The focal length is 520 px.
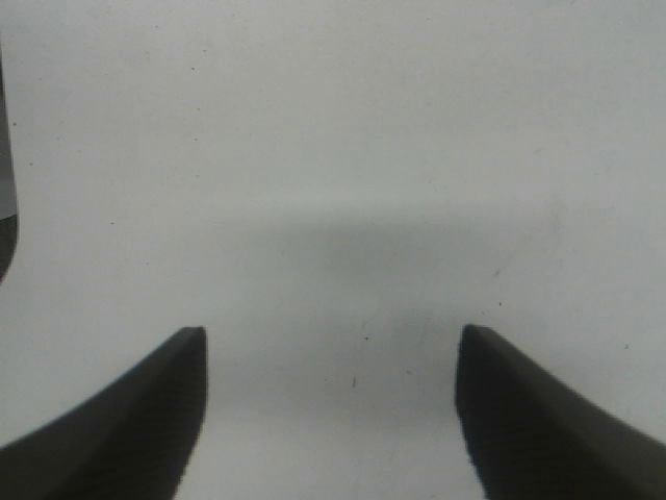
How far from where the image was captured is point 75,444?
0.07m

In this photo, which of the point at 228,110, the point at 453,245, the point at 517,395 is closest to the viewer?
the point at 517,395

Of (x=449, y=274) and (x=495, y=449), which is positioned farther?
(x=449, y=274)

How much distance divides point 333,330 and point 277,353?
2.7 cm

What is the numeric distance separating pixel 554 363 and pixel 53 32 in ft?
0.84

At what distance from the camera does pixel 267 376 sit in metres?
0.24

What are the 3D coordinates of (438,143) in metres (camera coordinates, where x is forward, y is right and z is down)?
(0.220, 0.045, -0.037)

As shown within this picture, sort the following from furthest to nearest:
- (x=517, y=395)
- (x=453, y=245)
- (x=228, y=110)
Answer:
1. (x=453, y=245)
2. (x=228, y=110)
3. (x=517, y=395)

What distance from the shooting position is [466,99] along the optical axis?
8.55 inches

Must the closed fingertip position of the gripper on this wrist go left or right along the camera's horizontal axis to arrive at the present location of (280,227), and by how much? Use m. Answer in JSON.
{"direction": "left", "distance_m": 0.023}

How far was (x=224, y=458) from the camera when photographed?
0.25 m

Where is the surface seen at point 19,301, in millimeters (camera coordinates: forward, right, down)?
(222, -133, 30)

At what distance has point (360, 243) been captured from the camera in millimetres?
228

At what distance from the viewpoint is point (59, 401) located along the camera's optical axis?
233mm

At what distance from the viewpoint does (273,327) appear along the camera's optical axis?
23.3 centimetres

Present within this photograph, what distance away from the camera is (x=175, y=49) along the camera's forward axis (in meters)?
0.20

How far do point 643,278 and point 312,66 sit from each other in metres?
0.18

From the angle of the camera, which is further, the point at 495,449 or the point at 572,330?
the point at 572,330

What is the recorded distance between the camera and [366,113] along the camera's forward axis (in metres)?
0.21

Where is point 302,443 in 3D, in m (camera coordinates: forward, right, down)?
(0.248, -0.015, 0.101)

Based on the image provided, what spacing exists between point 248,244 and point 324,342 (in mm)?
57

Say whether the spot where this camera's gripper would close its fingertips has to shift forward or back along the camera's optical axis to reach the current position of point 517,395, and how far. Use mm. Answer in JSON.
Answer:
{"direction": "back", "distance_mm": 33}

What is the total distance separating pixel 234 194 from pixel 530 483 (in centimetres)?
16.5

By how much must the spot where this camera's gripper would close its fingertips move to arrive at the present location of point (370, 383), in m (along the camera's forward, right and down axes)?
(0.123, 0.018, 0.041)

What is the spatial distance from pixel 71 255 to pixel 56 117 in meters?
0.06

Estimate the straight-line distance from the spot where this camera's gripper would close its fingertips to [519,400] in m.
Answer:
0.05

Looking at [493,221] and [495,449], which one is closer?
[495,449]
